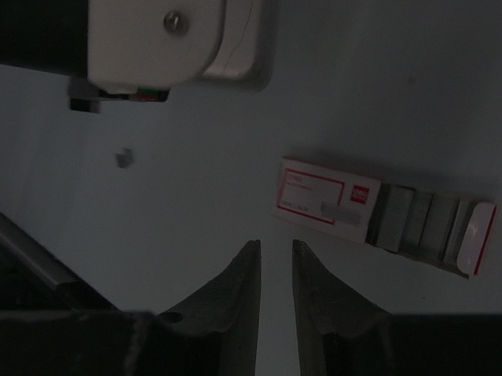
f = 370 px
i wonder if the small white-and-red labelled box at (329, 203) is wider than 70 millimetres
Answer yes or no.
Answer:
No.
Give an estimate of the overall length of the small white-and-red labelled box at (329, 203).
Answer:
122 millimetres.
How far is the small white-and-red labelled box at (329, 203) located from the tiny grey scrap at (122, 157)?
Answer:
205 millimetres.
